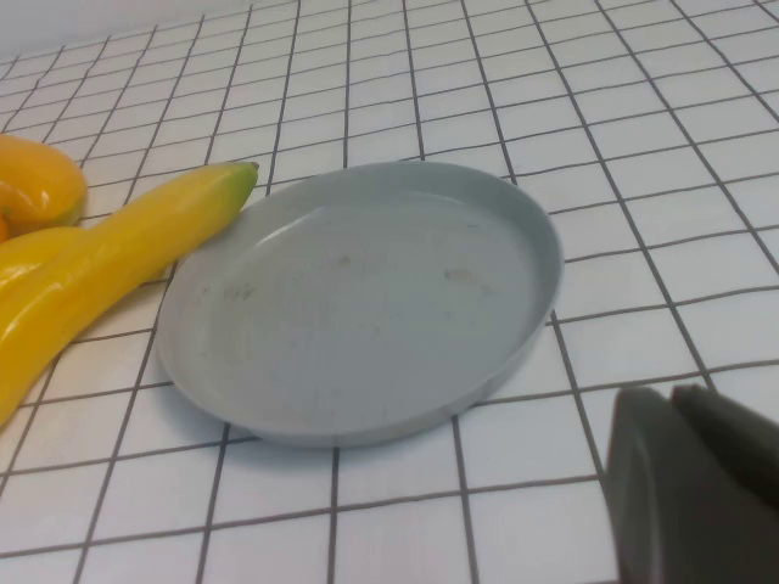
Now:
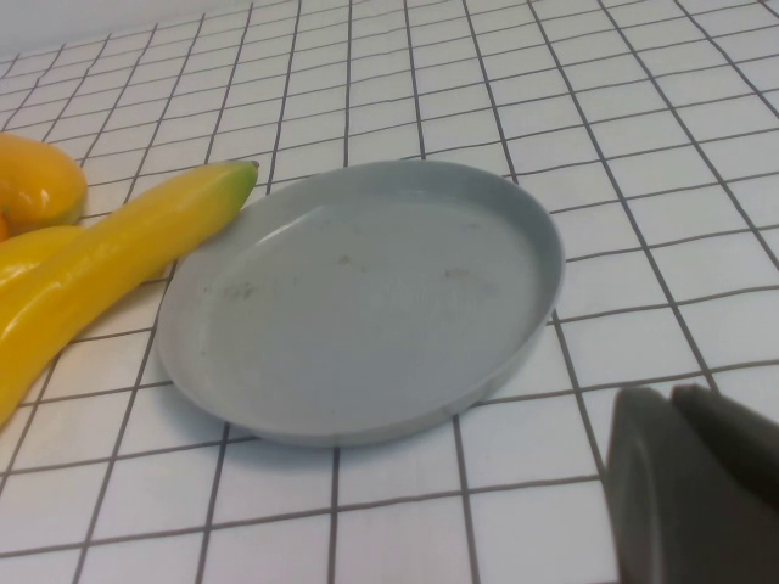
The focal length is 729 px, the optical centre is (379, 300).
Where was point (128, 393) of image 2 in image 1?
[128, 394]
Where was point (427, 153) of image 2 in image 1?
[427, 154]
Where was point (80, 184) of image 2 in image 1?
[81, 185]
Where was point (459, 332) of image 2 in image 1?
[458, 333]
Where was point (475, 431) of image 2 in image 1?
[474, 431]
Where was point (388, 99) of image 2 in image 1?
[388, 100]
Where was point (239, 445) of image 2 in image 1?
[239, 446]
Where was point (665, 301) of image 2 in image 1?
[663, 301]
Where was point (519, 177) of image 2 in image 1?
[518, 178]
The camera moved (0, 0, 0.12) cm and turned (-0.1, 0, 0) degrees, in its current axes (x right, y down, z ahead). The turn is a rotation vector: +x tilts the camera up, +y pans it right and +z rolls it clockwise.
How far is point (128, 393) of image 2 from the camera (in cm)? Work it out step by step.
Same point in image 1: (128, 394)
Lens distortion: small
Without the rotation = (128, 394) rotated by (0.1, 0, 0) degrees = (128, 393)
Disparity in x = 128 - 128 = 0 px, too small to triangulate
Depth by eye ≈ 32.8 cm
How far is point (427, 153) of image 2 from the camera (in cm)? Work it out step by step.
Same point in image 1: (427, 154)
Lens distortion: small
Without the rotation = (427, 154) rotated by (0.1, 0, 0) degrees = (427, 153)
Disparity in x = 427 - 427 = 0 px, too small to triangulate
Depth by eye ≈ 43.3 cm
